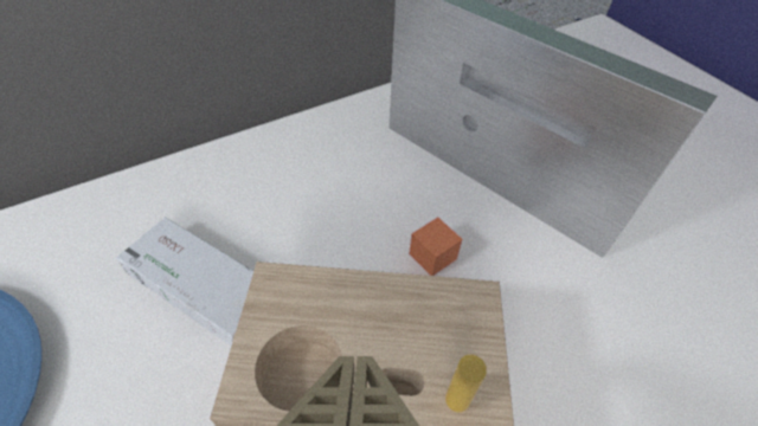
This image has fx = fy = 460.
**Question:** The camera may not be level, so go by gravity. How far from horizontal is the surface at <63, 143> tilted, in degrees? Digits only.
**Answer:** 90

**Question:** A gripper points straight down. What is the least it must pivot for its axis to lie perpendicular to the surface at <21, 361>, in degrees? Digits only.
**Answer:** 18

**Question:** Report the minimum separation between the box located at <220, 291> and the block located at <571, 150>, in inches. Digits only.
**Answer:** 7

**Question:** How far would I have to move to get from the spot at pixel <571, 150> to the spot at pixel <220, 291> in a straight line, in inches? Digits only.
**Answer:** 10

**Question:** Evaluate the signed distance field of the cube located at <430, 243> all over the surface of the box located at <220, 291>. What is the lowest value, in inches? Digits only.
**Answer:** 4

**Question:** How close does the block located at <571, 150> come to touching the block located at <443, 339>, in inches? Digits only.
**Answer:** 4

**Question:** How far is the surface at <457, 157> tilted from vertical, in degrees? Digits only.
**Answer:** 0

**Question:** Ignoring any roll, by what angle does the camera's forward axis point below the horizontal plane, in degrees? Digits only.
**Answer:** 50

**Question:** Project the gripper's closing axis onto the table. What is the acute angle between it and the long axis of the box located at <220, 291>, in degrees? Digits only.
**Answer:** 32

